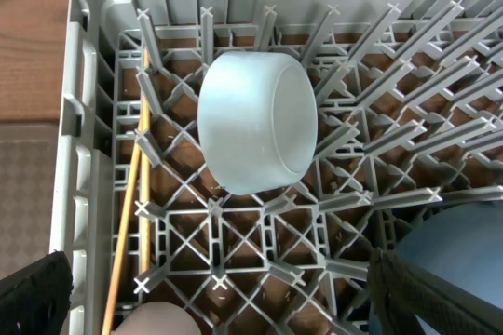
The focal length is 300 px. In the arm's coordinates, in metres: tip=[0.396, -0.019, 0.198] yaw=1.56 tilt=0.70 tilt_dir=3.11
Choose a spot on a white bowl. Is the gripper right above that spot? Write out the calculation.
White bowl: at (257, 106)
Going straight down, the gripper lands at: (210, 258)
Gap right in the image: about 0.029 m
Gap up in the image: about 0.097 m
Image right, in the arm's axes = (cos(yaw), sin(yaw)) = (cos(1.56), sin(1.56)) = (0.011, 1.000)
Image up, in the arm's axes = (-sin(yaw), cos(yaw)) = (-1.000, 0.011)
Move = gap right * image right + gap up * image up = 0.029 * (0.011, 1.000) + 0.097 * (-1.000, 0.011) = (-0.097, 0.030) m
New position = tip + move = (0.396, -0.019) + (-0.097, 0.030) = (0.299, 0.011) m
Distance to move = sqrt((-0.097)^2 + 0.030^2) = 0.102 m
Lined up (within 0.02 m)? 0.102 >= 0.02, so no
